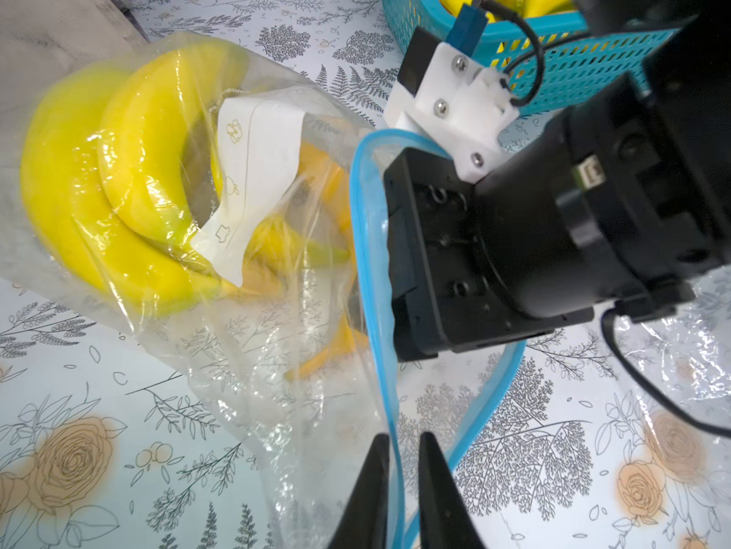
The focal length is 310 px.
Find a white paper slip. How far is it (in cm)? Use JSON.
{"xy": [259, 124], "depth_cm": 14.5}
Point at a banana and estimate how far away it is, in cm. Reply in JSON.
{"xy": [100, 250], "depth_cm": 14.7}
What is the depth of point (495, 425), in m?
0.197
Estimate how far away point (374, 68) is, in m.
0.336
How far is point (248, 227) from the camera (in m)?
0.160
